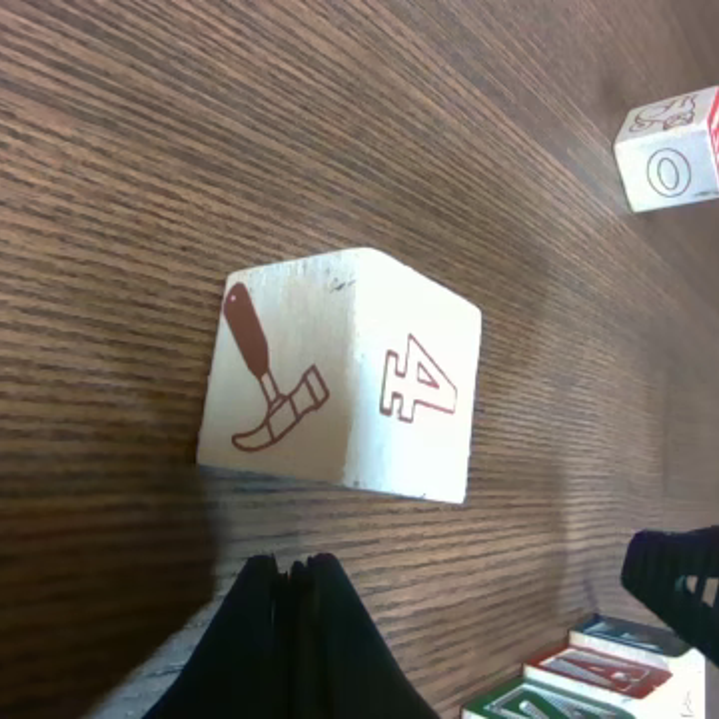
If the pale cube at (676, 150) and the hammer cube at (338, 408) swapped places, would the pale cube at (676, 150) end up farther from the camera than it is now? No.
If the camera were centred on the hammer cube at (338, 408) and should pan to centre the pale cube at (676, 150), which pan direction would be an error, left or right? Left.
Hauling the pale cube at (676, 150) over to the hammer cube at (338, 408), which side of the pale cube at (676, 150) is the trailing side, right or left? Right.
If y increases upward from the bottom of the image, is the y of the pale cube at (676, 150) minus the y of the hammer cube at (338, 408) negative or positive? Positive.
